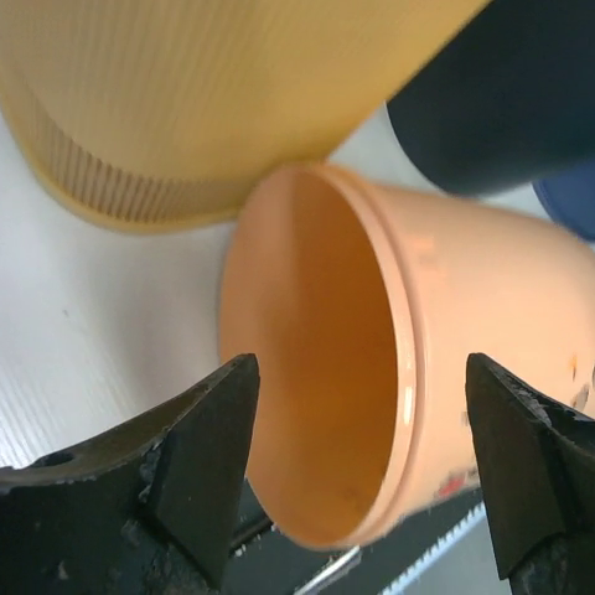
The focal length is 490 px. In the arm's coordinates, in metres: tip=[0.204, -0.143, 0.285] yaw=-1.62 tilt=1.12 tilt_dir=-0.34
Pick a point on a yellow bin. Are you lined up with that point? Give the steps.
Yellow bin: at (149, 110)
Spot straight below the gripper: (187, 370)
Error right in the image ≈ -0.053 m
Error up in the image ≈ 0.131 m
Image right, in the arm's axes = (cos(yaw), sin(yaw)) = (cos(-1.62), sin(-1.62)) = (-0.049, -0.999)
Image up, in the arm's axes = (-sin(yaw), cos(yaw)) = (0.999, -0.049)
Move = error right · image right + error up · image up = -0.053 · (-0.049, -0.999) + 0.131 · (0.999, -0.049) = (0.133, 0.047) m
Target = tip + move = (0.204, -0.143) + (0.133, 0.047) = (0.337, -0.096) m
Length of the move = √(0.133² + 0.047²) = 0.141 m
Lined up (within 0.02 m)? 0.141 ≥ 0.02, so no
